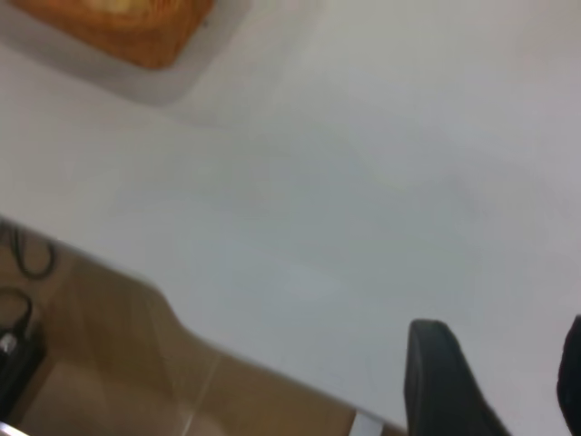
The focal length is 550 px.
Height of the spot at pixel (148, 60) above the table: 2.2cm
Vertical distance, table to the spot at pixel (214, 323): 0.0cm
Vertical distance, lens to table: 41.7cm
